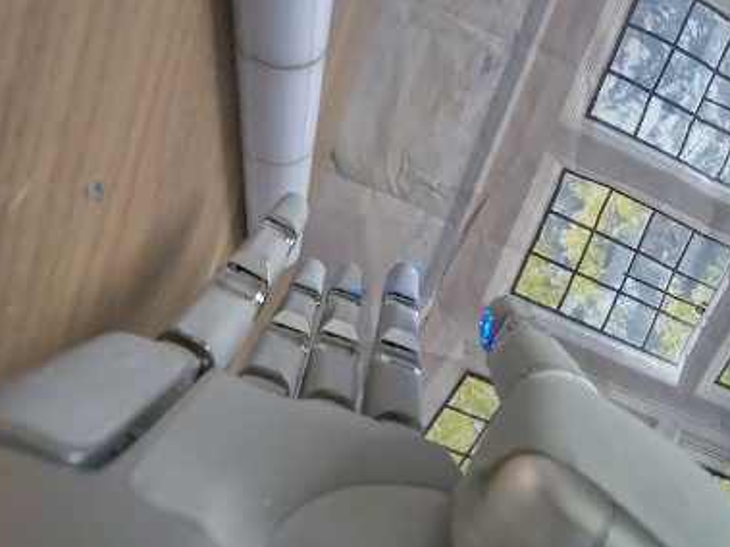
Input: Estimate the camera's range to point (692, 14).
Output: 55.4 centimetres
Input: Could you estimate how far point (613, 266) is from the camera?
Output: 57.9 centimetres
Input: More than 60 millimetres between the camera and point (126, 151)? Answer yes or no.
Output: yes
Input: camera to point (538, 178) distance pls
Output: 56.7 centimetres
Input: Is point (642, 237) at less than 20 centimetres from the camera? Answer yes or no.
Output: no
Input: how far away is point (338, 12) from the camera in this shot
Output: 35.1 centimetres
